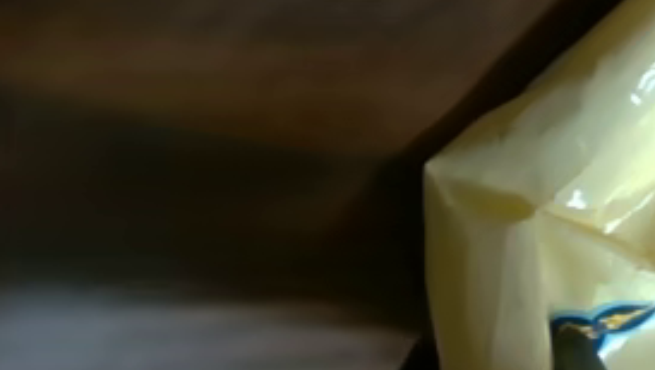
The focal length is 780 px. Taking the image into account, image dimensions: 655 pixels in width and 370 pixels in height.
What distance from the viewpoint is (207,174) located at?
3.10 inches

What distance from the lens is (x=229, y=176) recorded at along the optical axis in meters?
0.080

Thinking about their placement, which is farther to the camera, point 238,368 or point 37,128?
point 238,368

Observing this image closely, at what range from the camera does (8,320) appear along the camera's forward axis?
83 millimetres

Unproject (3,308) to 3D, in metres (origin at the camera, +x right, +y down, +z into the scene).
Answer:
(-0.030, 0.011, 0.082)

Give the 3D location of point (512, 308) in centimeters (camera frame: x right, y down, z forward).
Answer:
(1.8, 1.2, 7.4)

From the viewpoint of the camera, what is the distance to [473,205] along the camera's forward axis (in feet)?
0.253

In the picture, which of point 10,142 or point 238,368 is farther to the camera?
point 238,368

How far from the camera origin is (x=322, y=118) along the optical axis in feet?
0.256

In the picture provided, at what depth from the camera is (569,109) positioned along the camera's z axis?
0.074 metres

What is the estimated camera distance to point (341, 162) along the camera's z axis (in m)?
0.082

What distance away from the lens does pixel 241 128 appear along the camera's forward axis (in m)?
0.076

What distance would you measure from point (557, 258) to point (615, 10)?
2.6 centimetres

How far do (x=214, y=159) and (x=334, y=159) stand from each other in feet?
0.039

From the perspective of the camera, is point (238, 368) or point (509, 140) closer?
point (509, 140)

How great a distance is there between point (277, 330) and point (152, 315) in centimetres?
1.4

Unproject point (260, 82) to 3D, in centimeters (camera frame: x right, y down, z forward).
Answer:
(-0.6, -0.9, 7.4)

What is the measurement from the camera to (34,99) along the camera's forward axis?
69mm

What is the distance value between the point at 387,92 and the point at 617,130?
0.023 meters

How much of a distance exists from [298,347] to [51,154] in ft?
0.127
